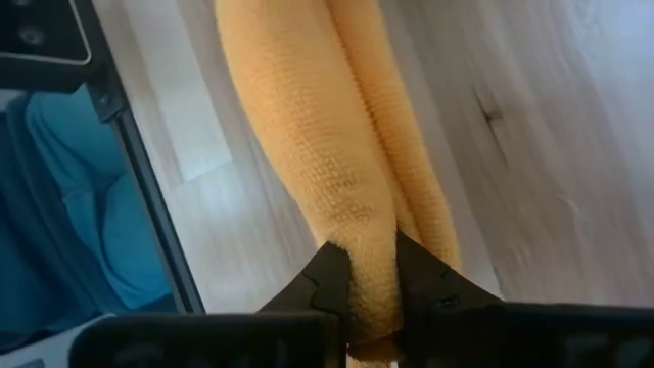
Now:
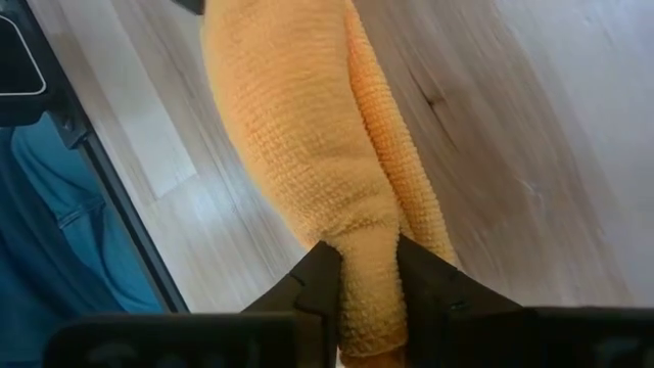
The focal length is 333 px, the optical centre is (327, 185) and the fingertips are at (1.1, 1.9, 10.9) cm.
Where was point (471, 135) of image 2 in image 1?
[525, 154]
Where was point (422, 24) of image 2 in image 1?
[492, 38]
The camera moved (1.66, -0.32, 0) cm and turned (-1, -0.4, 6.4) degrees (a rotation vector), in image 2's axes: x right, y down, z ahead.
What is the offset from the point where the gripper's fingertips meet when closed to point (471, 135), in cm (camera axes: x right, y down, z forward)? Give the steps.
Same point in image 1: (525, 154)
Lens distortion: small
With the camera's turn undone = (525, 154) rotated by (1, 0.4, -6.4) degrees = (524, 126)
Parallax in x = 524 − 471 = 53 px
Pixels from centre = 524 − 327 = 197 px
Depth = (focal length × move right − pixels from centre × move ahead) ÷ parallax = (333 × 1.66 − 197 × 0) ÷ 53 = (552.78 − 0) ÷ 53 = 552.78 ÷ 53 = 10.4 cm
Right of the camera = (x − centre x) × depth ÷ focal length = (471 − 327) × 10.4 ÷ 333 = 4.5 cm
Down from the camera = (y − centre y) × depth ÷ focal length = (135 − 185) × 10.4 ÷ 333 = -1.6 cm
Offset = (right, down, depth) − fingertips = (4.5, -1.6, 10.4) − (1.1, 1.9, 10.9) = (3.4, -3.5, -0.5) cm
Between the fingers? no
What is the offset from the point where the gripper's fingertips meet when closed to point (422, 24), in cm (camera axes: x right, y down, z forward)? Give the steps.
Same point in image 1: (492, 38)
Lens distortion: small
With the camera's turn undone = (492, 38) rotated by (1, 0.4, -6.4) degrees = (478, 13)
Parallax in x = 478 − 422 = 56 px
Pixels from centre = 478 − 327 = 151 px
Depth = (focal length × move right − pixels from centre × move ahead) ÷ parallax = (333 × 1.66 − 151 × 0) ÷ 56 = (552.78 − 0) ÷ 56 = 552.78 ÷ 56 = 9.9 cm
Right of the camera = (x − centre x) × depth ÷ focal length = (422 − 327) × 9.9 ÷ 333 = 2.8 cm
Down from the camera = (y − centre y) × depth ÷ focal length = (24 − 185) × 9.9 ÷ 333 = -4.8 cm
Offset = (right, down, depth) − fingertips = (2.8, -4.8, 9.9) − (1.1, 1.9, 10.9) = (1.7, -6.7, -1.0) cm
Between the fingers? no
